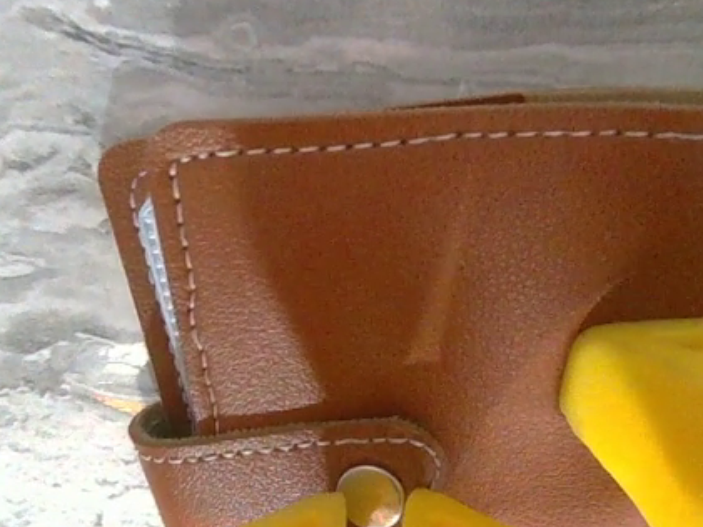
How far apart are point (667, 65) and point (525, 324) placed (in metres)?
0.046

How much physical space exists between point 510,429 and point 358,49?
0.057 meters

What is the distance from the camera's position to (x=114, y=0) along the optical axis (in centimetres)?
8.1

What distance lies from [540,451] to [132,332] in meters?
0.063

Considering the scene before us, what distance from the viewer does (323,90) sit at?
0.090 metres

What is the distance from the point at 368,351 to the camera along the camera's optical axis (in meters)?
0.089

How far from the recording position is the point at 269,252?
0.084 meters

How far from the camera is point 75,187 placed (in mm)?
89

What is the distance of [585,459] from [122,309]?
0.073 m

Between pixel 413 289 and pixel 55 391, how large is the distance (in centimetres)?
5.8

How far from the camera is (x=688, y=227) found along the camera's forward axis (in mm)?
82

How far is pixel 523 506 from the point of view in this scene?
9.8 cm

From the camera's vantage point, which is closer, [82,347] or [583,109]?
[583,109]

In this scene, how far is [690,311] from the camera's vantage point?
86 millimetres

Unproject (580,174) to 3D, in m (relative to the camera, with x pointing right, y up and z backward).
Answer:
(0.028, 0.011, -0.081)

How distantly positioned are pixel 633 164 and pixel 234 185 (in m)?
0.049

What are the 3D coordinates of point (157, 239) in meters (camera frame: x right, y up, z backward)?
(-0.025, 0.003, -0.084)

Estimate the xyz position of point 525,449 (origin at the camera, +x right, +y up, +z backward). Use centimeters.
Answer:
(2.5, -2.7, -9.5)

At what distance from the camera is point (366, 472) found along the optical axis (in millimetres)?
92
